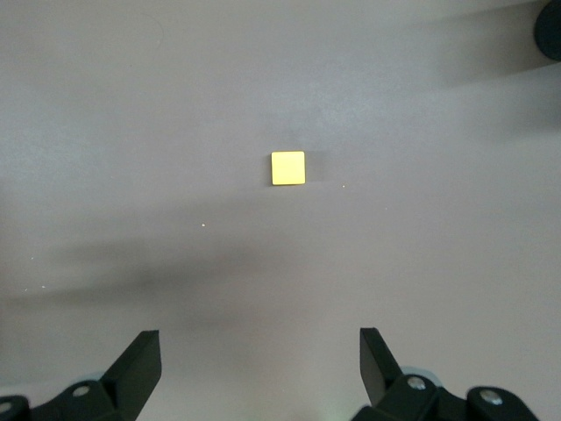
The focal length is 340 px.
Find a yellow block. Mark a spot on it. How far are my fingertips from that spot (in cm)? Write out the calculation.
Where the fingertips would meet: pixel (260, 335), depth ≈ 16.4 cm
Yellow block: pixel (288, 167), depth ≈ 51.7 cm
Ahead = object depth - fingertip depth = 51.7 - 16.4 = 35.3 cm
Right of the fingertips ≈ 2.0 cm
Down from the fingertips ≈ -12.7 cm
Distance = √(ahead² + right² + down²) = √(35.3² + 2.0² + (-12.7)²) = 37.6 cm
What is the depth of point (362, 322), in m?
0.609
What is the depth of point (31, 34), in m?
0.524
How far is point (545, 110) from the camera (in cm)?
53.7
